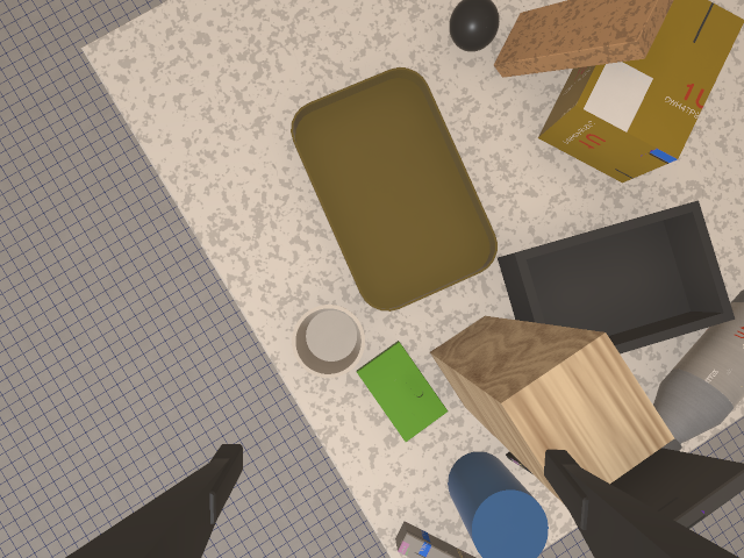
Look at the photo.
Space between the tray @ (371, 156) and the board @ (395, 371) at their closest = 26 mm
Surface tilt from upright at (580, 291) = 90°
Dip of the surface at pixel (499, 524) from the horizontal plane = 0°
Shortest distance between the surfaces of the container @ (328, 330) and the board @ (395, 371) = 11 mm
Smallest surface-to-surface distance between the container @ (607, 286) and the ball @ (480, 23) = 167 mm
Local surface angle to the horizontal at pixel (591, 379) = 0°
